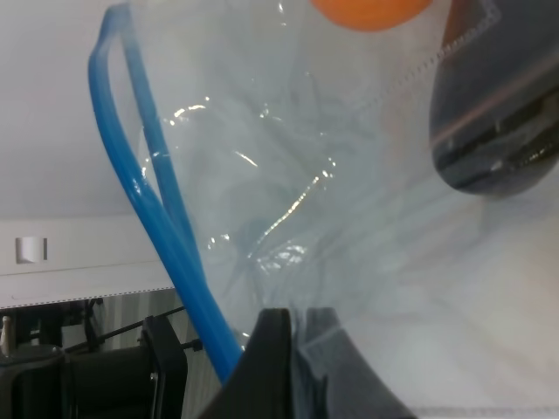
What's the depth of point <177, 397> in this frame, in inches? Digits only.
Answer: 24.6
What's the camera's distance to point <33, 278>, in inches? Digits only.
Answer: 61.2
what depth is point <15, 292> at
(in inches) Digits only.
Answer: 61.1
